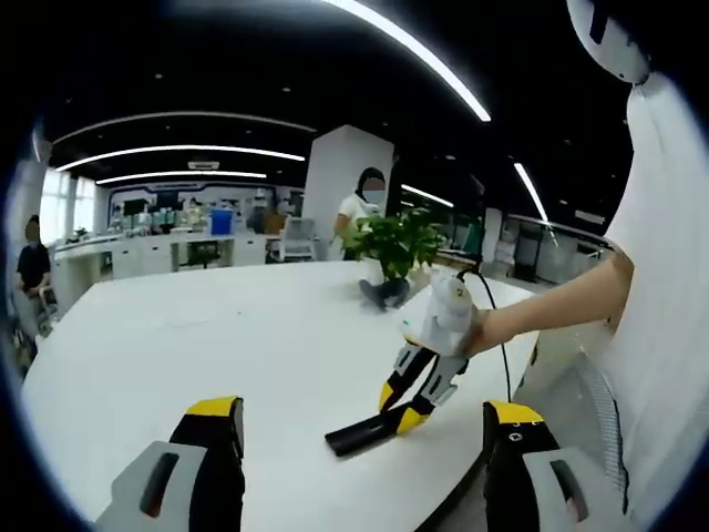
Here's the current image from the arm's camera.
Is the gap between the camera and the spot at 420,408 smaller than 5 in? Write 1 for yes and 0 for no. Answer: 0
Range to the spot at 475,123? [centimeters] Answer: Roughly 221.5 cm from the viewpoint.
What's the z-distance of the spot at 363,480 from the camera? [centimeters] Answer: Roughly 19.2 cm from the viewpoint.
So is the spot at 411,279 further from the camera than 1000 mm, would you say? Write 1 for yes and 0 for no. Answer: 0
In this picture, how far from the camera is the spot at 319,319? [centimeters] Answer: Depth: 59.6 cm.
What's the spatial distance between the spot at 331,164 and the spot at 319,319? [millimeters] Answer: Around 2954 mm.
